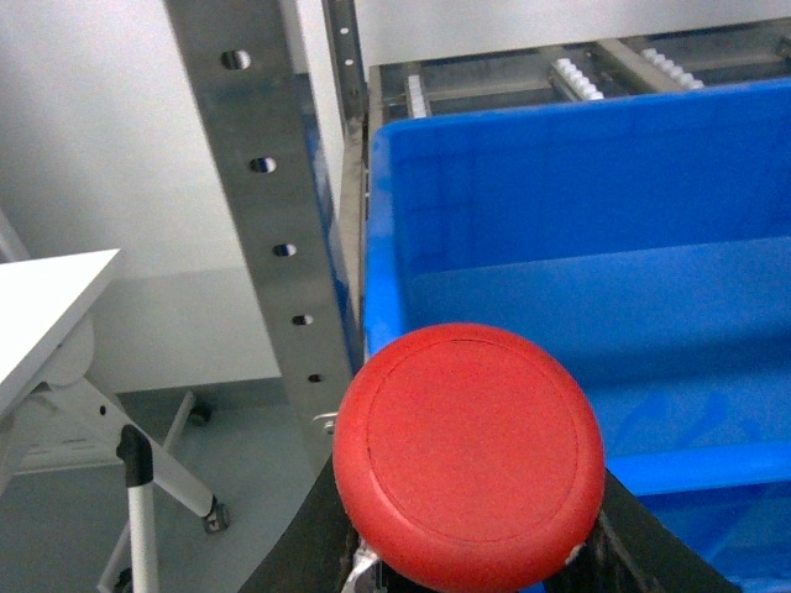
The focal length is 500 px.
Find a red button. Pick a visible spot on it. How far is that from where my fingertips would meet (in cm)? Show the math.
Where the fingertips would meet: at (451, 422), depth ≈ 10.0 cm
Red button: at (470, 451), depth ≈ 6.3 cm
Forward = object depth − fingertip depth = 6.3 − 10.0 = -3.7 cm
Right of the fingertips ≈ -0.1 cm
Down from the fingertips ≈ -0.5 cm
Distance = √(forward² + right² + down²) = √((-3.7)² + (-0.1)² + (-0.5)²) = 3.7 cm
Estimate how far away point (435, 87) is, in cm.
95.0
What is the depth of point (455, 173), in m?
0.431
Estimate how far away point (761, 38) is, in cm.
95.3
